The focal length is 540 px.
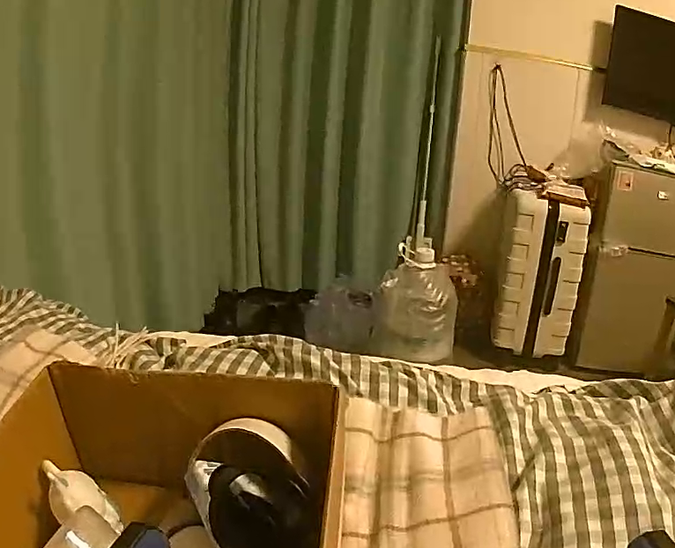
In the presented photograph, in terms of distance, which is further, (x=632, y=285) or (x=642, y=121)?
(x=642, y=121)

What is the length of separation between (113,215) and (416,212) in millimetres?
1311

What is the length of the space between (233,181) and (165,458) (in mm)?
2009

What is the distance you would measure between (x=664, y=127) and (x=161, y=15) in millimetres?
1916

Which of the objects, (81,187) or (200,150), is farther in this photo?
(200,150)

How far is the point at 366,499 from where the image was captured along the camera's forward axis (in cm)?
37.6

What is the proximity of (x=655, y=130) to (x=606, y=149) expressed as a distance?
1.156 ft

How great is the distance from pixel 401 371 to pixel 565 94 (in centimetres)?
187.8

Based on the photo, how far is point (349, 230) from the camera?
2.350 metres

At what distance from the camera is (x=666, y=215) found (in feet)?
5.499

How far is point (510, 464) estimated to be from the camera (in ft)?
1.292

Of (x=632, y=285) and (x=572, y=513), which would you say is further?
(x=632, y=285)

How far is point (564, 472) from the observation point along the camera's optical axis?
0.368 meters

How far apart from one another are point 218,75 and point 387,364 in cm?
186.2

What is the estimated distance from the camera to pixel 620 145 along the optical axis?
189.6 centimetres

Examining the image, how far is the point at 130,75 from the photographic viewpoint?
1.399m

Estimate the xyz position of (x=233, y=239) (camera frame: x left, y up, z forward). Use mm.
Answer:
(452, 160, 2359)

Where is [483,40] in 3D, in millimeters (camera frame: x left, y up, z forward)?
(-552, 964, 2008)

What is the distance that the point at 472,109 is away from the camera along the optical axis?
2.090 meters

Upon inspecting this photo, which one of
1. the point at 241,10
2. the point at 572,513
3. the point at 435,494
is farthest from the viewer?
the point at 241,10

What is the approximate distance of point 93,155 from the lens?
1.274 metres

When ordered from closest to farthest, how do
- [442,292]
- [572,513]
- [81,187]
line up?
[572,513]
[81,187]
[442,292]

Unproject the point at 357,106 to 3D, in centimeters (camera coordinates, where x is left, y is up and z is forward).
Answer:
(-6.9, 69.8, 218.3)
